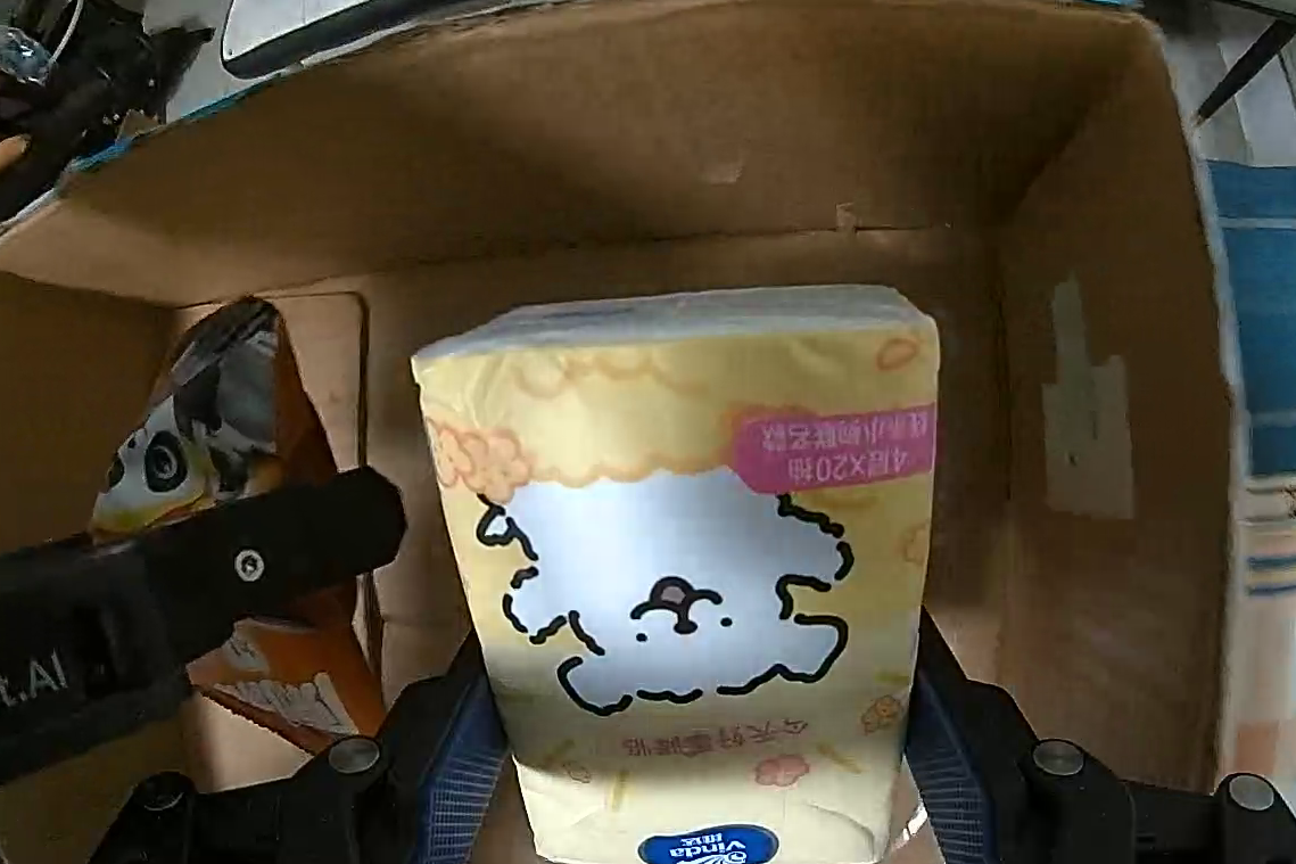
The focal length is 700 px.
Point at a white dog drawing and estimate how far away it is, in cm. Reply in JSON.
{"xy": [680, 579], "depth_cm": 8.6}
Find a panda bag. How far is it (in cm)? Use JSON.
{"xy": [686, 492], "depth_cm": 8.3}
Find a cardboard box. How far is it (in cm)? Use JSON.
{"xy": [971, 148], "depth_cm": 13.5}
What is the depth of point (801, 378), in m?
0.079
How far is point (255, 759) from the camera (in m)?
0.215
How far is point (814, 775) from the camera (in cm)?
9.7
